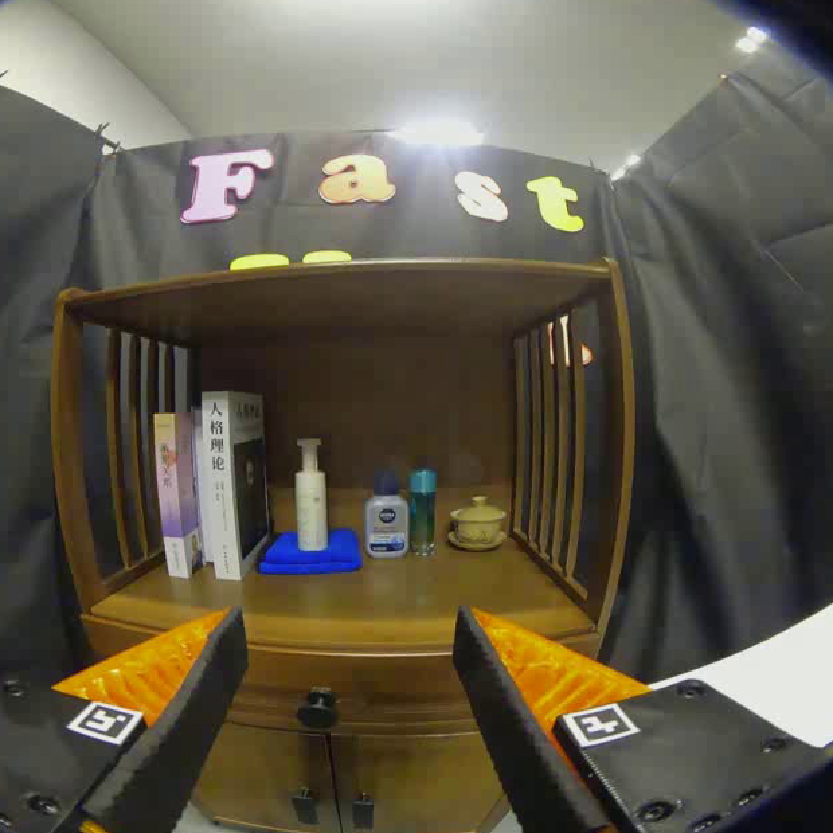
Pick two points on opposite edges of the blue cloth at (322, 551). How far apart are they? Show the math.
True size ≈ 12.9 cm
Edges: (264, 556), (359, 549)
Size in the image = sqrt((359 - 264)^2 + (556 - 549)^2) = 95 px
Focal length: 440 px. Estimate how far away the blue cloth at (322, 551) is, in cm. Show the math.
Depth = focal length * true size / size in the image = 440 * 12.9 / 95 = 59.7 cm
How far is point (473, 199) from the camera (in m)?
1.034
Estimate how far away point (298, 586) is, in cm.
50.5
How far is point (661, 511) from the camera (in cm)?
93.8
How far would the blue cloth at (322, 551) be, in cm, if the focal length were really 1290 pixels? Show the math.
Depth = focal length * true size / size in the image = 1290 * 12.9 / 95 = 175.2 cm
